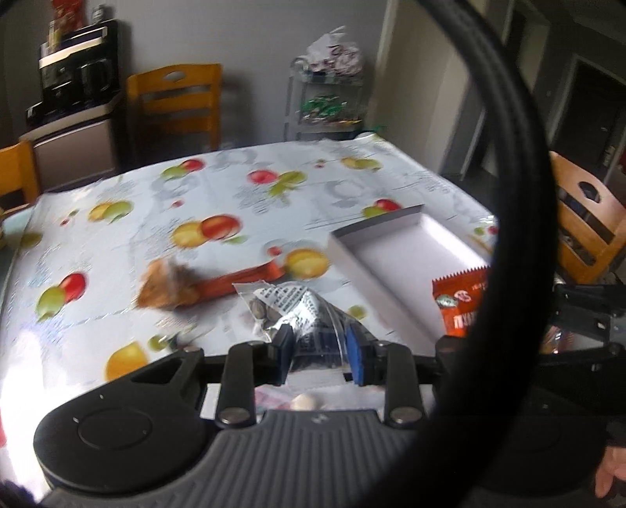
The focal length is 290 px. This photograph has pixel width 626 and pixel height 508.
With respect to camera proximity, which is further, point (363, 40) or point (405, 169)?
point (363, 40)

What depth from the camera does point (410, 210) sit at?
42.6 centimetres

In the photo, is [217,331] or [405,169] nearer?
[217,331]

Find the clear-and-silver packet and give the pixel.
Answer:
[290,309]

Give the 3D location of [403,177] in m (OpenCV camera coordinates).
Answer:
(0.181, -0.174, 0.573)

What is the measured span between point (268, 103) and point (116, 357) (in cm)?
142.4

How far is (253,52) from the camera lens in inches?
43.27

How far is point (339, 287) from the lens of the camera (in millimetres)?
343

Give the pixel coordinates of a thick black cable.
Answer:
(520, 188)

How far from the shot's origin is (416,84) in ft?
5.837

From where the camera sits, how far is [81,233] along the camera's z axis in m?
0.349

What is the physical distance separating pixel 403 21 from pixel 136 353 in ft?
6.921

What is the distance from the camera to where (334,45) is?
1.046 meters

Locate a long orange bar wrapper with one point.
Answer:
(239, 279)

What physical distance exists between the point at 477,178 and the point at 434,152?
31.03 inches

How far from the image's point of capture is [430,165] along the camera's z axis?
232.8 cm

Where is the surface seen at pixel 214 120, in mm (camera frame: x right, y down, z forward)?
(-470, -634, 1150)

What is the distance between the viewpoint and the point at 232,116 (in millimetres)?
1290

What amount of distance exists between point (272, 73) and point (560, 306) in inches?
58.84

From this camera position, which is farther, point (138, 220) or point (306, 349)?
point (138, 220)
